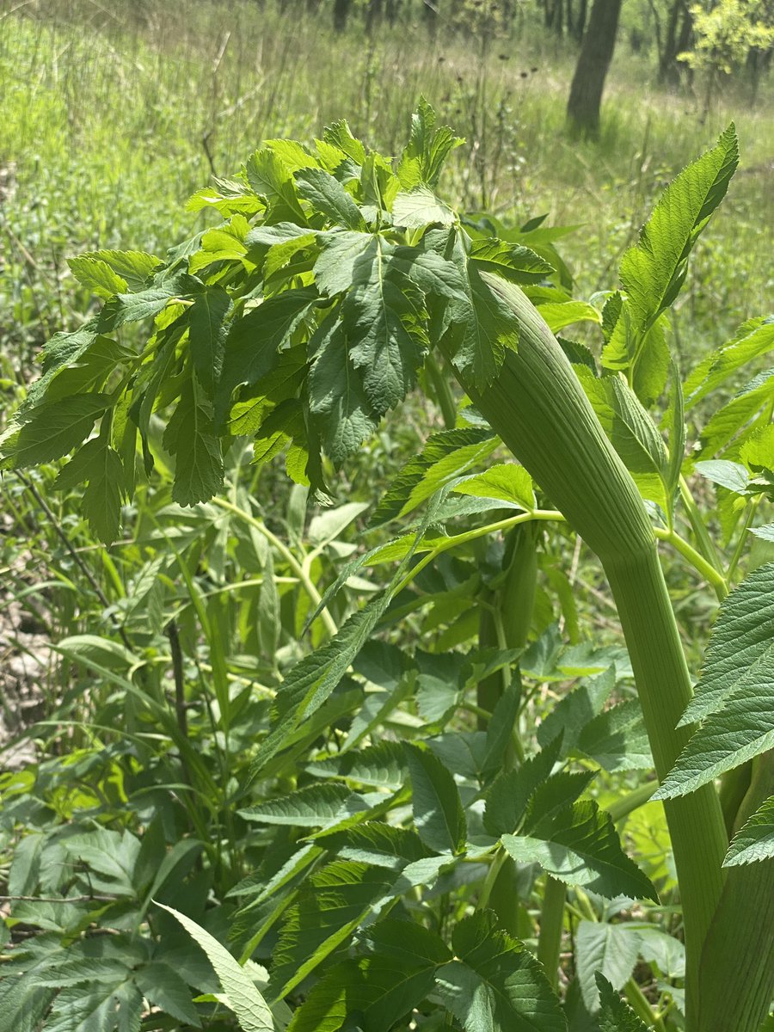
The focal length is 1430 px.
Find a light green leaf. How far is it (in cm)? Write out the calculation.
Pixel: (676, 231)
Edges: (633, 314), (732, 124)
Apparent size = √((732 − 633)² + (314 − 124)²) = 214 px
Actual size ≈ 9.0 cm
Distance = focal length × actual size ÷ apparent size = 1430 × 9.0 ÷ 214 = 60.1 cm
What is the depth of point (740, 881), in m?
0.568
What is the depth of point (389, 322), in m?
0.525
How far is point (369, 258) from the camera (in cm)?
53.5
